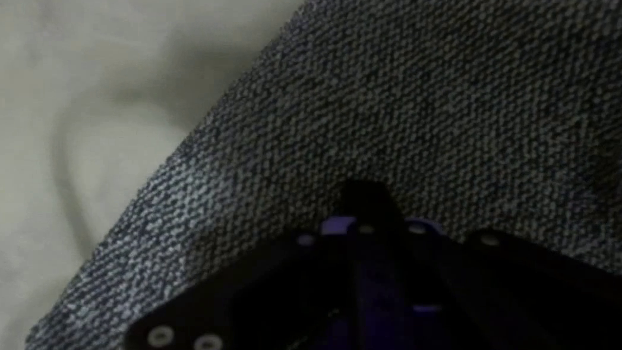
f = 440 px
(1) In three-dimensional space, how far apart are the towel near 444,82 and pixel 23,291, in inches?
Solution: 7.3 inches or so.
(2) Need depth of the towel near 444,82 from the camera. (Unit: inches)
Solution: Roughly 6.6 inches from the viewpoint.
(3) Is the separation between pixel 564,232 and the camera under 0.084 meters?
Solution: Nope
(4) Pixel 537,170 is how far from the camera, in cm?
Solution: It's about 16.5 centimeters away.
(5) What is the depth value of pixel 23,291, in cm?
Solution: That's 17.1 centimeters.
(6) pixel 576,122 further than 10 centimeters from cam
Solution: Yep
